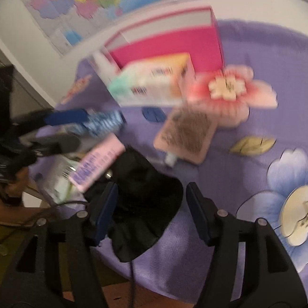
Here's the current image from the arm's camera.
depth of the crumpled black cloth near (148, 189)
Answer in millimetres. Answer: 132 mm
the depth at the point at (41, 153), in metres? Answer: 0.10 m
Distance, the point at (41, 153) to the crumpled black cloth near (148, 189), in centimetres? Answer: 10 cm
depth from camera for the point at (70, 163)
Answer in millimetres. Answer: 199 mm
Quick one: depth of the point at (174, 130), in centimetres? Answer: 18 cm
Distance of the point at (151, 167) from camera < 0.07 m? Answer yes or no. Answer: no
